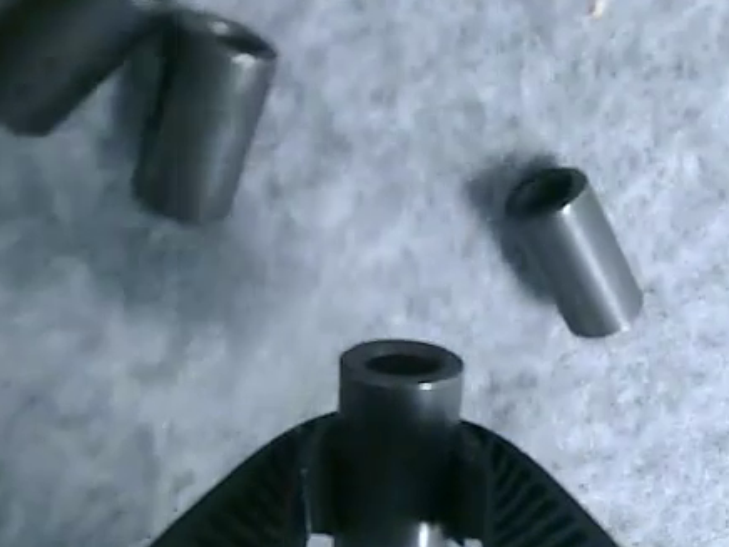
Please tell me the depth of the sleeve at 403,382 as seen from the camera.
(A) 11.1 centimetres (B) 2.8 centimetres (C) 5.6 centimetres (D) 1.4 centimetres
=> A
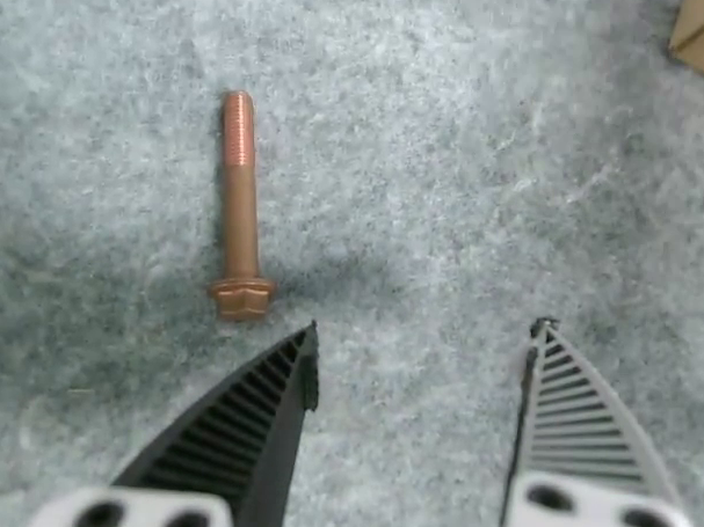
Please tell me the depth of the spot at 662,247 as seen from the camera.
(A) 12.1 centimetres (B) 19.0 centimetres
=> B
